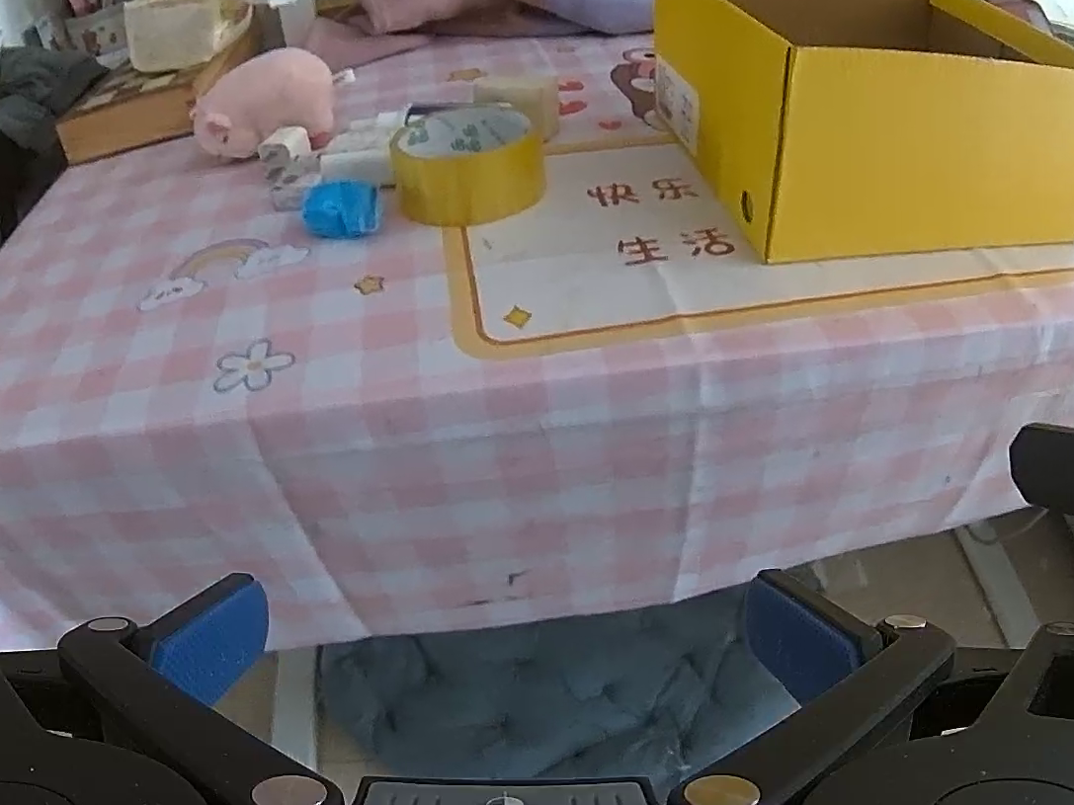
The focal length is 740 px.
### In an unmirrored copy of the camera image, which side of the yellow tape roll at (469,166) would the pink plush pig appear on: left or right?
left

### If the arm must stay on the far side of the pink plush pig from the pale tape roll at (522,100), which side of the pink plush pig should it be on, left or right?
left

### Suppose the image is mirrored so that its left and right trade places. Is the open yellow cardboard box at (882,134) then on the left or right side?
left

